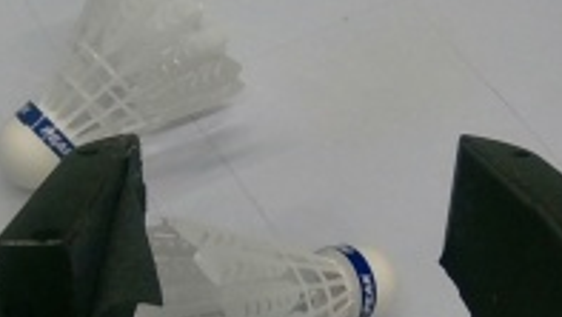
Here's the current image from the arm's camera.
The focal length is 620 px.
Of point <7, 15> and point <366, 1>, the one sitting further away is point <366, 1>.
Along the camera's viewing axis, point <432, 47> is 28 cm out.
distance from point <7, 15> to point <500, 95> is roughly 21 cm
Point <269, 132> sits 24 cm from the camera.
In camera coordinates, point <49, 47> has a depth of 24 cm.
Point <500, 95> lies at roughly 27 cm from the camera.
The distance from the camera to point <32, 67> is 24 cm.
